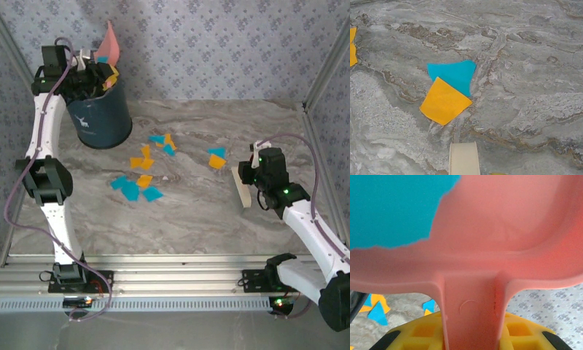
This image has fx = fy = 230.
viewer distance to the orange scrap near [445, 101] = 0.31m.
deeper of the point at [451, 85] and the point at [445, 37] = The point at [445, 37].
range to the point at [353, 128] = 0.31m.
